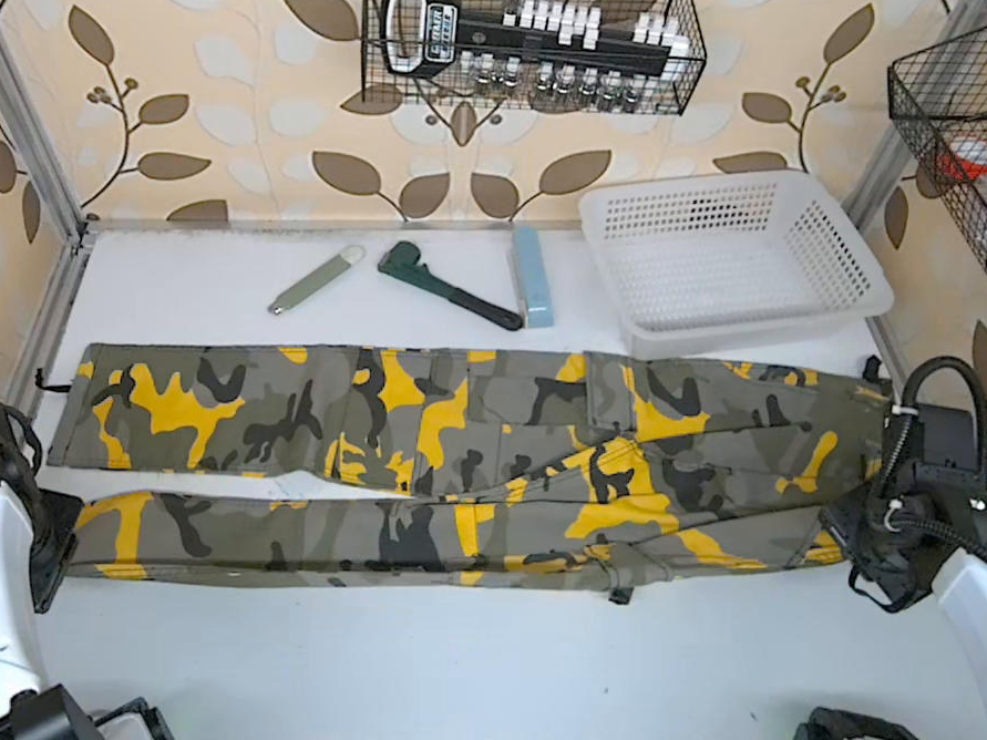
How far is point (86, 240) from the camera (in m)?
1.242
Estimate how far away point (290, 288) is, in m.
1.151
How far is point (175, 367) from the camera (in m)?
1.068
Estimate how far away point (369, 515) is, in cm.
91.3
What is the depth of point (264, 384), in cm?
105.6
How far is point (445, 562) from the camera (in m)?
0.892
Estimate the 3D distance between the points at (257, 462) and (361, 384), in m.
0.165
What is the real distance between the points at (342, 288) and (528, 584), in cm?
51.8
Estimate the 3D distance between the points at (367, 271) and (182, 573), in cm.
52.3
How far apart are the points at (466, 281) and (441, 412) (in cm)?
21.6
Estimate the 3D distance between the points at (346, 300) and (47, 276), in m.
0.469
